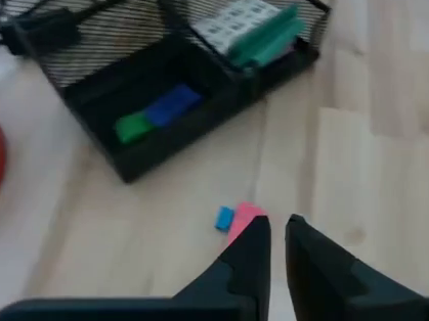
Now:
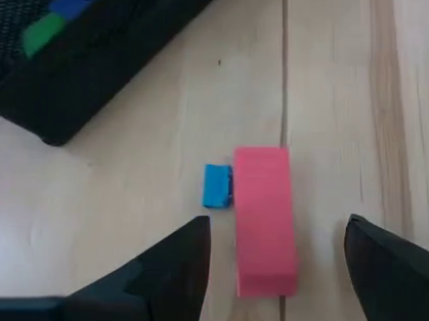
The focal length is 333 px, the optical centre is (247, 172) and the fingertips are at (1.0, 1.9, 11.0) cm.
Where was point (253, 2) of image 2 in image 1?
[245, 128]
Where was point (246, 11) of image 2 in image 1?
[240, 132]
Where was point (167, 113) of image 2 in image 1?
[191, 177]
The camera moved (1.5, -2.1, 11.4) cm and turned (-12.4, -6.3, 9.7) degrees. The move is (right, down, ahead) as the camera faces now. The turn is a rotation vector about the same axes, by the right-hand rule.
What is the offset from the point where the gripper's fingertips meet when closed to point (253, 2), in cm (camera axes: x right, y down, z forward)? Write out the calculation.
Match in image 1: (245, 128)
Lens distortion: small
Corrected for the turn = (245, 128) rotated by (12.4, 6.3, -9.7) degrees = (268, 49)
Disparity in y = 49 - 2 = 47 px
Pixels from centre = 49 - 172 = -123 px
Depth = (focal length * move down - pixels from centre * move ahead) / disparity = (333 * (-2.1) - (-123) * 11.4) / 47 = (-699.3 - (-1402.2)) / 47 = 702.9 / 47 = 15.0 cm
Right of the camera = (x - centre x) * depth / focal length = (253 - 247) * 15.0 / 333 = 0.3 cm
Down from the camera = (y - centre y) * depth / focal length = (2 - 172) * 15.0 / 333 = -7.7 cm
From the fingertips = (right, down, depth) - fingertips = (0.3, -7.7, 15.0) - (1.0, 1.9, 11.0) = (-0.7, -9.6, 4.0) cm
Would closing now pinch that exact spot? no
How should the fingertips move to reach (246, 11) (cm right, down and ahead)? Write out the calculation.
Match in image 1: (240, 132)
Lens distortion: small
Corrected for the turn = (240, 132) rotated by (12.4, 6.3, -9.7) degrees = (264, 54)
Disparity in y = 54 - 11 = 43 px
Pixels from centre = 54 - 172 = -118 px
Depth = (focal length * move down - pixels from centre * move ahead) / disparity = (333 * (-2.1) - (-118) * 11.4) / 43 = (-699.3 - (-1345.2)) / 43 = 645.9 / 43 = 15.0 cm
Right of the camera = (x - centre x) * depth / focal length = (246 - 247) * 15.0 / 333 = 0.0 cm
Down from the camera = (y - centre y) * depth / focal length = (11 - 172) * 15.0 / 333 = -7.3 cm
From the fingertips = (right, down, depth) - fingertips = (0.0, -7.3, 15.0) - (1.0, 1.9, 11.0) = (-1.0, -9.2, 4.0) cm
Would closing now pinch that exact spot? no
